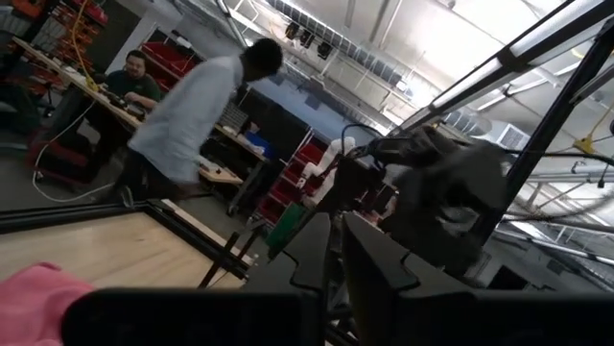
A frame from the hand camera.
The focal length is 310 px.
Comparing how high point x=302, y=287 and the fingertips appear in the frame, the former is lower.
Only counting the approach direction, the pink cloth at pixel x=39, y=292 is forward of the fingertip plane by 8 in.
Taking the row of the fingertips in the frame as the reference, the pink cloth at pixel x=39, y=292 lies below it.
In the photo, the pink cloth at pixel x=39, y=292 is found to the left of the gripper.
